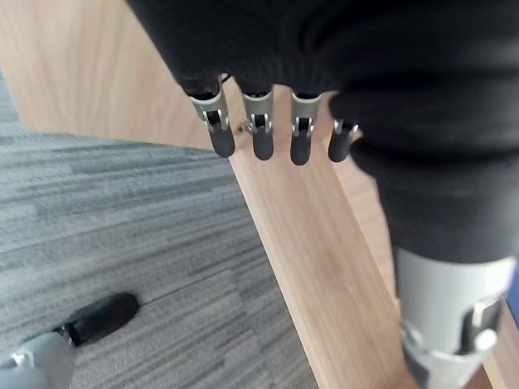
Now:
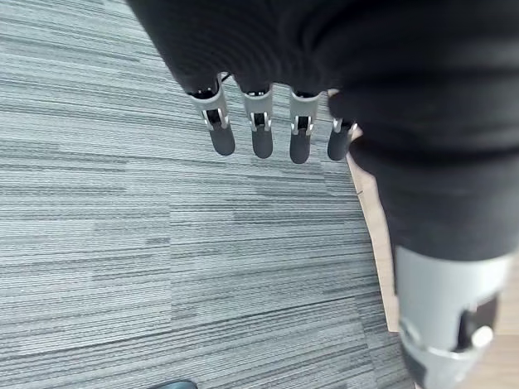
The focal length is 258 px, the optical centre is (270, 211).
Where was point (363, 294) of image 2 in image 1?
[239, 261]
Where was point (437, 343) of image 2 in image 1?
on the gripper
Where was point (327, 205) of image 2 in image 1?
[188, 170]
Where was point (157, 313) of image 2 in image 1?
out of view
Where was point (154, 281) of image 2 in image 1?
out of view
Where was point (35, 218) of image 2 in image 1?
out of view
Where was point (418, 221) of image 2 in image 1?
on the gripper
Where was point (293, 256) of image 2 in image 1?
[146, 243]
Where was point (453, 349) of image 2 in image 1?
on the gripper
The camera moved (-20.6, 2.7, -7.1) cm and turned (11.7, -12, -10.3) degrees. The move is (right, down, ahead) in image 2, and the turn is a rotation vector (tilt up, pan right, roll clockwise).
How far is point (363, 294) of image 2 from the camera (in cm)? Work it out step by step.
In image 1: (239, 261)
Lens distortion: small
Corrected for the turn = (239, 261) rotated by (-11.7, 12, 10.3) degrees = (279, 316)
Disparity in x = 279 - 363 = -84 px
Pixels from centre = 279 - 270 = 9 px
Depth = (focal length * move right - pixels from centre * move ahead) / disparity = (258 * (-20.6) - 9 * (-7.1)) / (-84) = (-5314.8 - (-63.9)) / (-84) = -5250.9 / (-84) = 62.5 cm
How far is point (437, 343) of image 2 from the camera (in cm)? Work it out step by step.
In image 1: it moves with the camera, so can't triangulate
Estimated depth ≈ 7.2 cm
